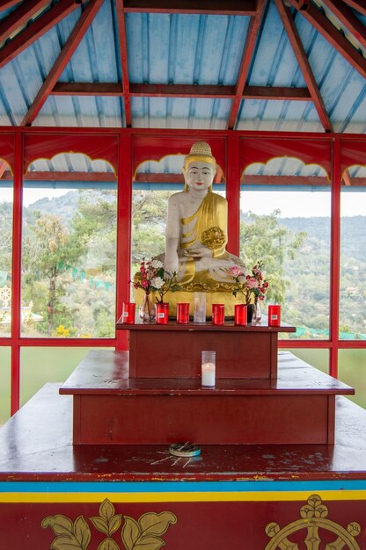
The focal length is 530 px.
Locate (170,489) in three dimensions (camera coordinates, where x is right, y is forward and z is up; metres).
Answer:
(-0.05, 2.26, -0.91)

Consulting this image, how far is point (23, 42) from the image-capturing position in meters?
4.22

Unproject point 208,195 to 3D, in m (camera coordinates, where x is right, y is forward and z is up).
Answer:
(0.19, 3.87, 0.58)

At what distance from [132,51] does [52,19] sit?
783mm

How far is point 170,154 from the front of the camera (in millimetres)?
5152

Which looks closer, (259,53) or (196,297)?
(196,297)

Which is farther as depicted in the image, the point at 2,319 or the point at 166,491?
the point at 2,319

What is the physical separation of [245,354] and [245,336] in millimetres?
104

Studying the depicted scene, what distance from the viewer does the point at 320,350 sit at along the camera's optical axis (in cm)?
521

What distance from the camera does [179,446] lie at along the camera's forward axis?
8.39ft

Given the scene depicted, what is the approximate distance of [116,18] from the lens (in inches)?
171

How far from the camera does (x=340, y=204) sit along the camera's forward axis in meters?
5.25

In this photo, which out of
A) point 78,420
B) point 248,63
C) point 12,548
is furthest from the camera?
point 248,63

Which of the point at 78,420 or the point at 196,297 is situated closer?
the point at 78,420

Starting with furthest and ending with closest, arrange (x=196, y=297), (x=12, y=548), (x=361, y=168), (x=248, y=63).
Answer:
(x=361, y=168)
(x=248, y=63)
(x=196, y=297)
(x=12, y=548)

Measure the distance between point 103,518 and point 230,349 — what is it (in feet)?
3.61

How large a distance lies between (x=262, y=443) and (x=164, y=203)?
3.14m

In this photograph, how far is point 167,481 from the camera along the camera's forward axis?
2.25m

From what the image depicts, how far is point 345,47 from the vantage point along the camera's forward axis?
4.29m

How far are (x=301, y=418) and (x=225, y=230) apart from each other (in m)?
1.57

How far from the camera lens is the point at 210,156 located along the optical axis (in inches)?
148

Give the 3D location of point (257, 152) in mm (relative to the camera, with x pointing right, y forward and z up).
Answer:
(725, 5195, 1197)

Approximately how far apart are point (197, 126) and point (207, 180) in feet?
5.75
